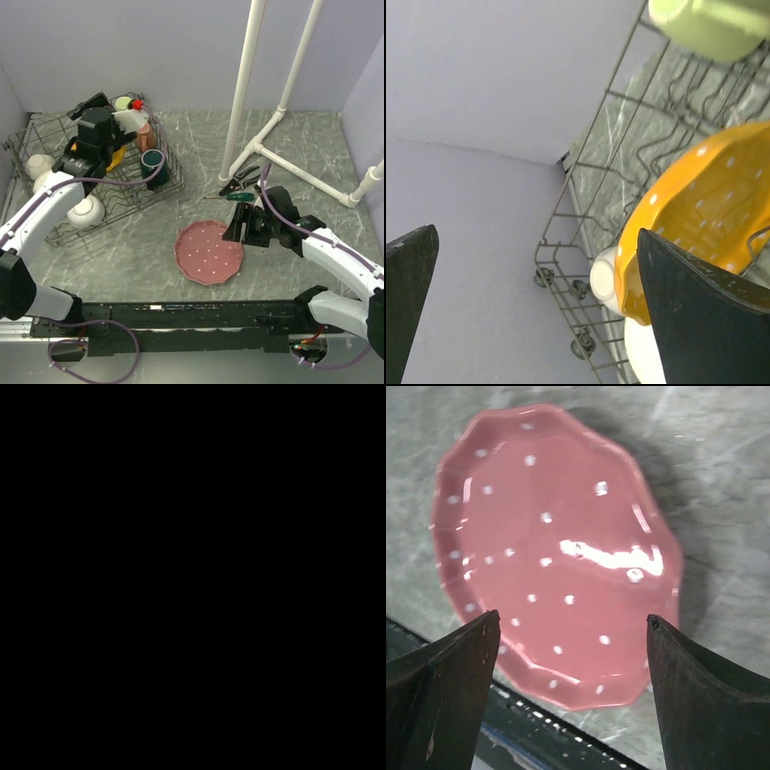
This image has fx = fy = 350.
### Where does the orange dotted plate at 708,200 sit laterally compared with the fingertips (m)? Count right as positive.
0.126

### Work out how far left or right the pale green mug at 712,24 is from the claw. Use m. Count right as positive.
0.153

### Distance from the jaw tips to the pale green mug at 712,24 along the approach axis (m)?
0.240

